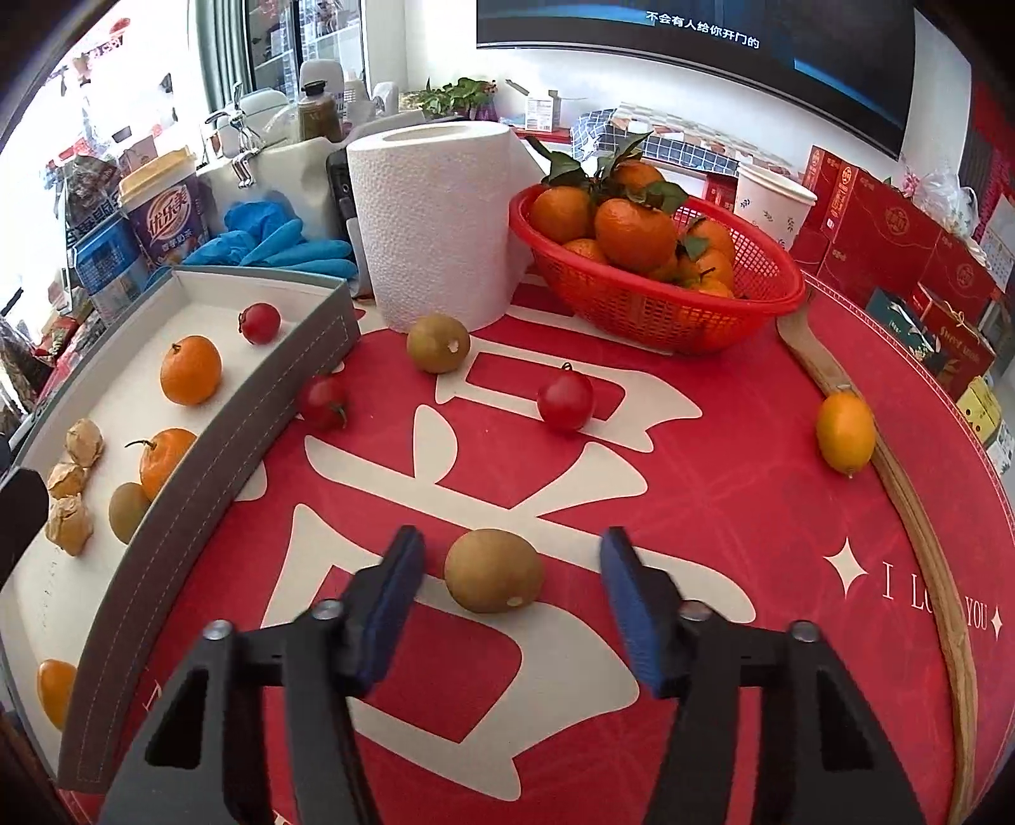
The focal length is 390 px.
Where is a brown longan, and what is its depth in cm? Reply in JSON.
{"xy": [493, 569], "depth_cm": 9.9}
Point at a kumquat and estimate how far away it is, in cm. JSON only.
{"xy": [845, 432], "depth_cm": 12.7}
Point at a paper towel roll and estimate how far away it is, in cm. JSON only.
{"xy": [438, 222], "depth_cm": 14.5}
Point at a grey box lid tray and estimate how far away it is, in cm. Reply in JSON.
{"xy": [241, 444], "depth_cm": 12.8}
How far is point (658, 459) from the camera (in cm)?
14.8
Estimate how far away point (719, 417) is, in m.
0.16
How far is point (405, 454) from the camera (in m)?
0.15
